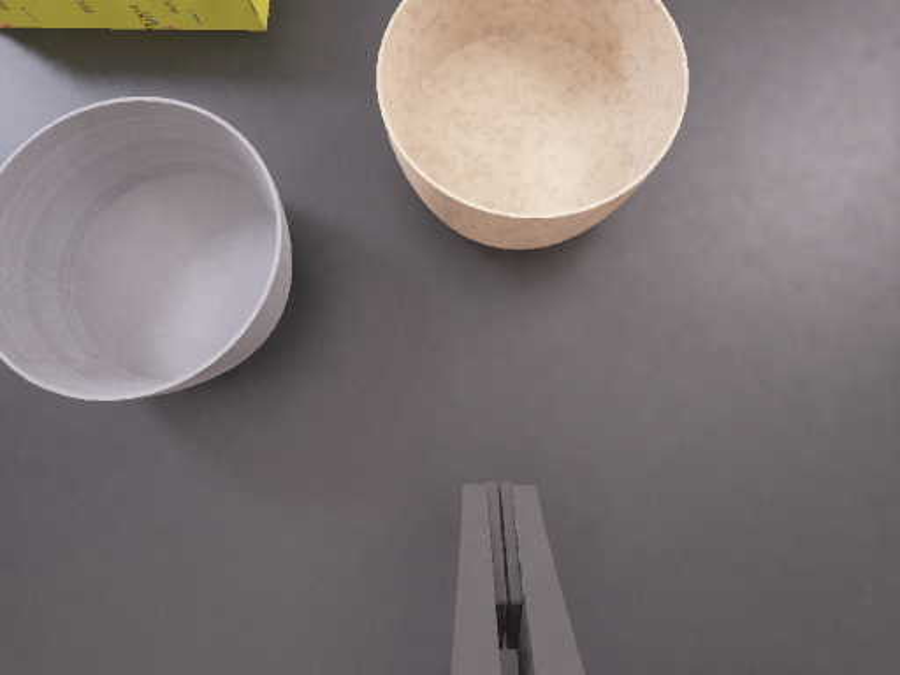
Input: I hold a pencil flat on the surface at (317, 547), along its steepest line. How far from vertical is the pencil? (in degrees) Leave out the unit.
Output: 90
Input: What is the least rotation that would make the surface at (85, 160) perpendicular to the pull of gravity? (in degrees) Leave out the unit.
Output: 77
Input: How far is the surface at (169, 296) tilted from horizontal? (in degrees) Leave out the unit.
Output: 0
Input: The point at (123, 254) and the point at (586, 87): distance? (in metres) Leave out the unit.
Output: 0.198
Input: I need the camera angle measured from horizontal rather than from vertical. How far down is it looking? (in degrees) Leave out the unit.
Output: 79
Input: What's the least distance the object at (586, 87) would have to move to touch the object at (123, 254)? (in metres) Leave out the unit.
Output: 0.042
